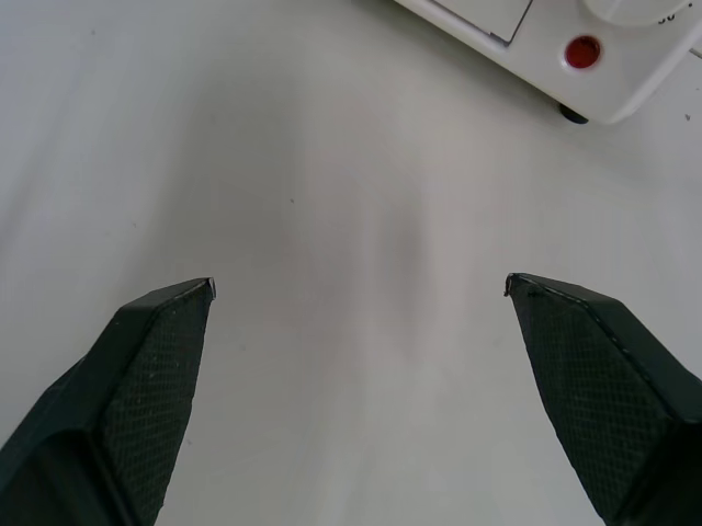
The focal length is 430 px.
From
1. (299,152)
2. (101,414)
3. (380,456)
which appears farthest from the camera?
(299,152)

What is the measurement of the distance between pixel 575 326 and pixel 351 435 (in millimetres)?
76

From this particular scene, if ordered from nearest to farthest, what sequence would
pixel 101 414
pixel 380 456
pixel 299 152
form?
pixel 101 414 < pixel 380 456 < pixel 299 152

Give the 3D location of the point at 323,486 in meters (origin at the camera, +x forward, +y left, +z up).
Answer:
(0.117, 0.006, -0.061)

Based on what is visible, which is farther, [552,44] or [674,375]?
[552,44]

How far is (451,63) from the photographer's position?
0.204m

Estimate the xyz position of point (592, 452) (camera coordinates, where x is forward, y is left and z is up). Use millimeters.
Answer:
(70, -40, -31)

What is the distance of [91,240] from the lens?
5.75 inches

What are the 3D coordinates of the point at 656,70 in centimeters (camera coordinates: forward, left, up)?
(15.3, -11.1, 6.9)

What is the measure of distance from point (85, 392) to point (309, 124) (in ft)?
0.476

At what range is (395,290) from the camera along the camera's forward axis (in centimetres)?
15.6

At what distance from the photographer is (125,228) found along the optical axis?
5.87 inches

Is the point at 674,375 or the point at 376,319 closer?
the point at 674,375

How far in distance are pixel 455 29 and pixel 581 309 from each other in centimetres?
15.1

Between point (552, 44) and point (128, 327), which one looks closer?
point (128, 327)

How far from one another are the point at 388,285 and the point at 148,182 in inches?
3.77

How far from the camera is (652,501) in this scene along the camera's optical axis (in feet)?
0.192

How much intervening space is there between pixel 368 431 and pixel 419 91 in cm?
14.7

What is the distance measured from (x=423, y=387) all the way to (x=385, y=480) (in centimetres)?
3.1

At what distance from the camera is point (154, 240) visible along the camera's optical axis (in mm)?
147

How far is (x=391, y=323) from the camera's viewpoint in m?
0.149

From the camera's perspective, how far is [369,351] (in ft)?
0.469

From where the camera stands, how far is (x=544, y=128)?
19.6 cm
